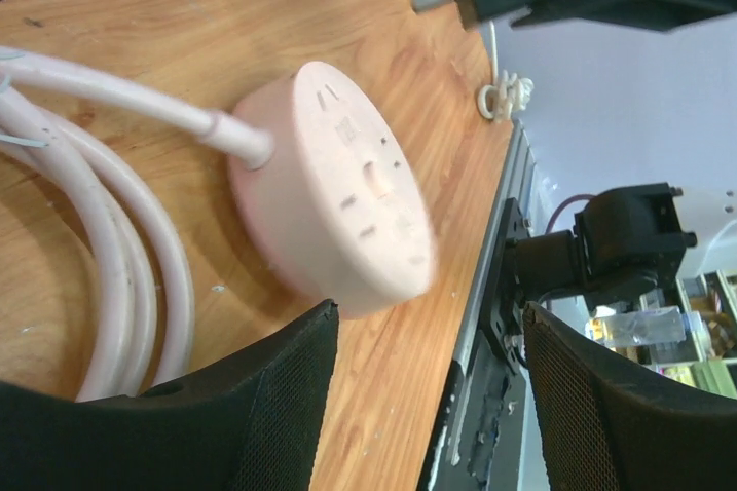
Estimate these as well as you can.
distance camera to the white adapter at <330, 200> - 14.2 centimeters
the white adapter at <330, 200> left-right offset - left 3.3 centimeters
